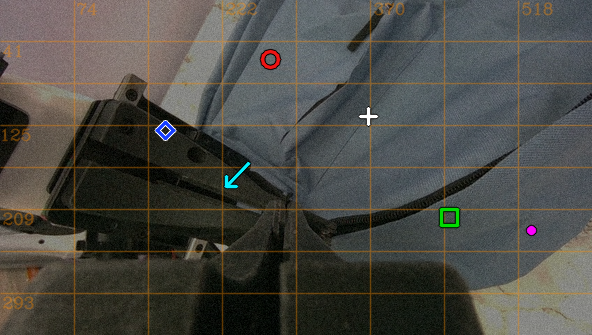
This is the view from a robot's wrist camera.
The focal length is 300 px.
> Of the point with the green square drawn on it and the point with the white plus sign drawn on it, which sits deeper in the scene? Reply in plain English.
I think the point with the white plus sign drawn on it.
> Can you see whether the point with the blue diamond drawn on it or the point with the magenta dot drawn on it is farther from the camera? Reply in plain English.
The point with the magenta dot drawn on it, I'd say.
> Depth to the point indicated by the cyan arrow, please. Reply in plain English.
That's 0.152 metres.
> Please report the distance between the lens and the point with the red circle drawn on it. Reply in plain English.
About 0.377 metres from the camera.
